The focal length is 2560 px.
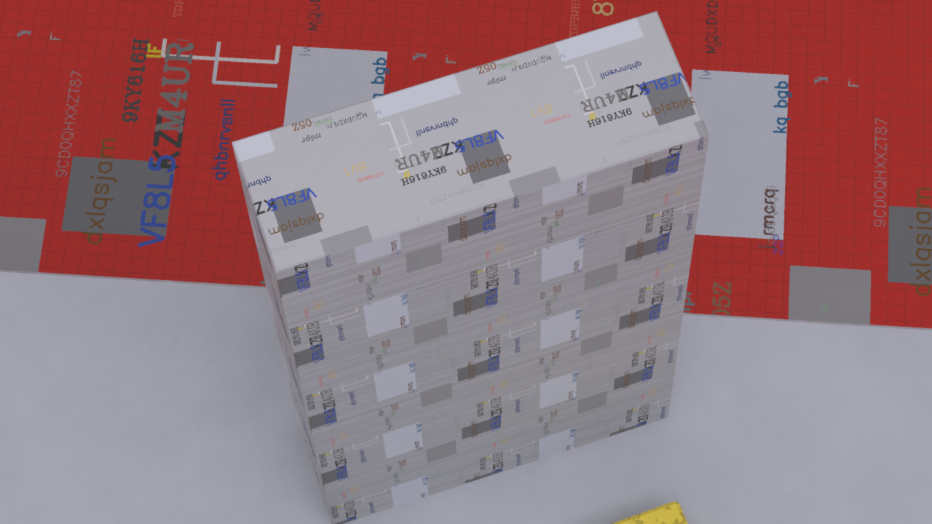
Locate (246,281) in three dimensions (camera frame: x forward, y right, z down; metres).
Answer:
(2.233, -0.191, 0.017)

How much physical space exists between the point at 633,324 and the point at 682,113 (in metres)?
0.18

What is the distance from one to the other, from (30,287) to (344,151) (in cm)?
38.0

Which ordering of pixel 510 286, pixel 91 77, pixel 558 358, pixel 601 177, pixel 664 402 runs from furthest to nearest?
pixel 91 77 → pixel 664 402 → pixel 558 358 → pixel 510 286 → pixel 601 177

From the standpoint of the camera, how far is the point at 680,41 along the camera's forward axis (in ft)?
7.61

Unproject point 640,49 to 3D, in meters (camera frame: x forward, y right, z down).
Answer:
(1.016, 0.069, -0.084)

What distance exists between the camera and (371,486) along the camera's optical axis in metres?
1.24

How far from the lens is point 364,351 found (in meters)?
1.08

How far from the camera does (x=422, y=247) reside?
3.302 ft

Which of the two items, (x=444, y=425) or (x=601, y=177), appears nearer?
(x=601, y=177)

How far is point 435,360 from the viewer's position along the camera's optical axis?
1.12m

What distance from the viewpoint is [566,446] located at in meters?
1.28

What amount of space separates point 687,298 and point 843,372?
3.004ft

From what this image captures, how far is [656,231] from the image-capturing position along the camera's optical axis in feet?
3.51

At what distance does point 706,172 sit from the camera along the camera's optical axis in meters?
2.27

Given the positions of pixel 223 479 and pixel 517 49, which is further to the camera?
pixel 517 49

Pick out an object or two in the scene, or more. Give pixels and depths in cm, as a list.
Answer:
- box [481, 263]: 104.0 cm
